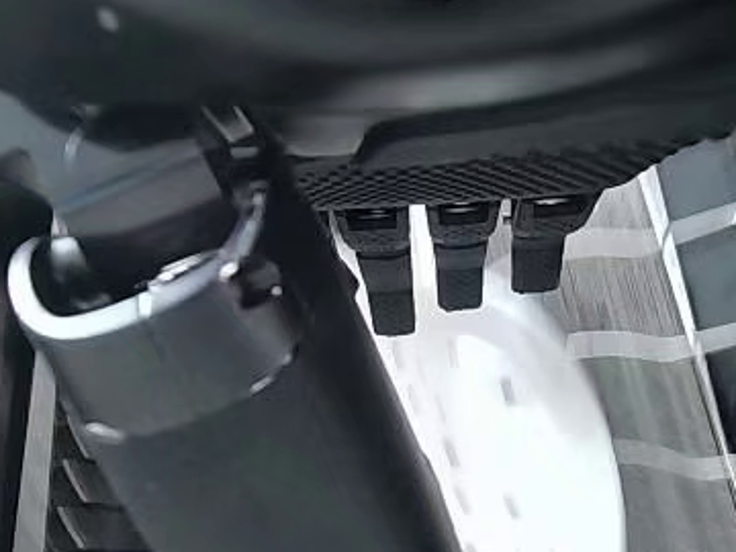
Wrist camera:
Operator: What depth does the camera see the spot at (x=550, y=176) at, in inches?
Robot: 3.4
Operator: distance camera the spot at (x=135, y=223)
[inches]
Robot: 2.5
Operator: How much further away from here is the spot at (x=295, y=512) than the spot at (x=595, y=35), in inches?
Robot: 0.8
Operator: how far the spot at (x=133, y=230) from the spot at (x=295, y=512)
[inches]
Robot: 1.5
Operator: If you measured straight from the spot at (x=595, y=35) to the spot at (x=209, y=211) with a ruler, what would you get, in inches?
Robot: 1.5
